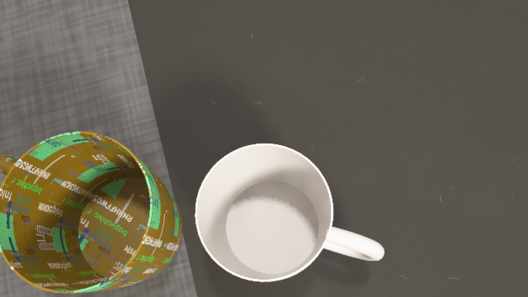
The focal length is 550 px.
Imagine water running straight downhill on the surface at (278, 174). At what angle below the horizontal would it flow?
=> 84 deg.
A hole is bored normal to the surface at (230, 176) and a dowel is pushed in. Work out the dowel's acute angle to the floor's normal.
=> 87 deg.
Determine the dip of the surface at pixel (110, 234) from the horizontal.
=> 0 deg.
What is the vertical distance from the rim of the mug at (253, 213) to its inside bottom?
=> 3 inches.
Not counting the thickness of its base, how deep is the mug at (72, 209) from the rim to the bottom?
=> 4 inches.
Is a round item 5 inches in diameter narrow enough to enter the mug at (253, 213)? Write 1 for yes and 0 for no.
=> 0
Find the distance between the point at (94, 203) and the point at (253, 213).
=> 5 inches.
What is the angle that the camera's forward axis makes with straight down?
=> 15 deg.
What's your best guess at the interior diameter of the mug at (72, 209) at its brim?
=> 3 inches.
